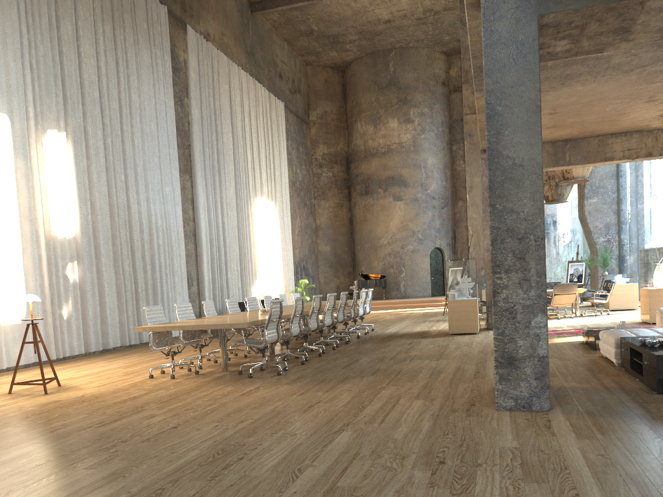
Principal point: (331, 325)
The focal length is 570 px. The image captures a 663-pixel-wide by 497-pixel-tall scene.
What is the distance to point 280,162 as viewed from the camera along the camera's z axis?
22.5 metres

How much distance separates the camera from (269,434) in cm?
461

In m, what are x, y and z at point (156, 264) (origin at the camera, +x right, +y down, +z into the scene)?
(-4.28, -1.49, 13.90)

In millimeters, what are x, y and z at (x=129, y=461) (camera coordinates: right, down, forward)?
(-1445, 977, 4076)

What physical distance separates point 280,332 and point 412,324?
7.63 meters

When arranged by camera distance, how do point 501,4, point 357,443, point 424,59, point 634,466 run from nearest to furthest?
point 634,466 → point 357,443 → point 501,4 → point 424,59

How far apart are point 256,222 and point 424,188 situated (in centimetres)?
938

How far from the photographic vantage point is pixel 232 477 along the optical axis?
11.8ft

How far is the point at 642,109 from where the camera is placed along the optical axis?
968cm

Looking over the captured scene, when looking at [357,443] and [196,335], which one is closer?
[357,443]

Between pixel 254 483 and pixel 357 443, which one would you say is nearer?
pixel 254 483

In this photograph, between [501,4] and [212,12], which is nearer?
[501,4]

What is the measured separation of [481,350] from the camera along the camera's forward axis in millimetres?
9050

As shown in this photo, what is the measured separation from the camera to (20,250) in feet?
32.8

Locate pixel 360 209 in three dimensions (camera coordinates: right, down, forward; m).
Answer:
(1.38, -5.56, 27.23)

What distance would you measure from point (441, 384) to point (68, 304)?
800 centimetres

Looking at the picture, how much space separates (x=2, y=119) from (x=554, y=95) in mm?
9100

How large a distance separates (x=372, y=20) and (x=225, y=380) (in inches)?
791

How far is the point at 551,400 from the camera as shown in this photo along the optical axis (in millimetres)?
5250

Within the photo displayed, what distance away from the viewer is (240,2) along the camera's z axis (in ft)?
65.2

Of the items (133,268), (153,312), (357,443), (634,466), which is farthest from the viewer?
(133,268)

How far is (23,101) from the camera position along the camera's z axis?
33.5ft

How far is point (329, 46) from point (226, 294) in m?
13.7
